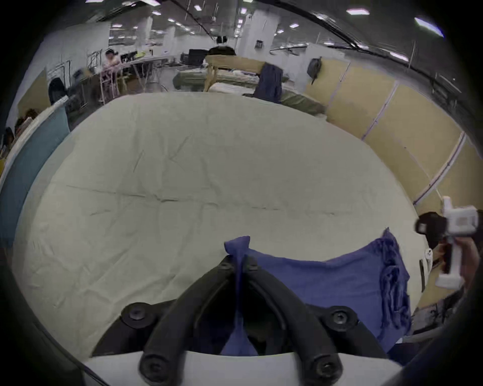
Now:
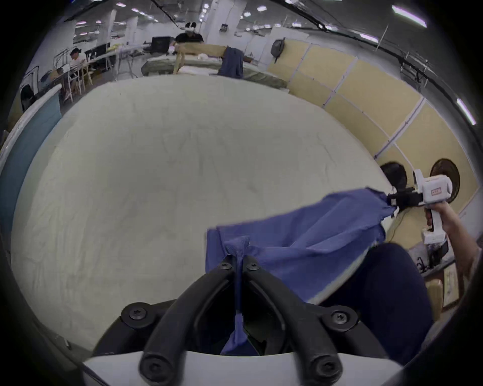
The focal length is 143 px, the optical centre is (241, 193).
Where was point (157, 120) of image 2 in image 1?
[159, 178]
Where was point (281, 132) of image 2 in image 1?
[335, 203]
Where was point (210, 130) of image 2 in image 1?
[236, 212]
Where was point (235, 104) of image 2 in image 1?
[277, 149]
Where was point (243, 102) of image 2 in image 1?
[287, 144]
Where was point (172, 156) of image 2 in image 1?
[172, 271]
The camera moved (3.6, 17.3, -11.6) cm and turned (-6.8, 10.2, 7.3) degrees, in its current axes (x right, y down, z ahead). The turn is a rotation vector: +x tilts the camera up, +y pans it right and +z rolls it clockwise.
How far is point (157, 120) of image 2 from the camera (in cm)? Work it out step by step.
In image 1: (159, 178)
Lens distortion: too large to triangulate
Depth by eye ~ 32.1 cm
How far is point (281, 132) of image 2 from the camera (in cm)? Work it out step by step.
In image 1: (335, 203)
Lens distortion: too large to triangulate
Depth by eye ~ 45.4 cm
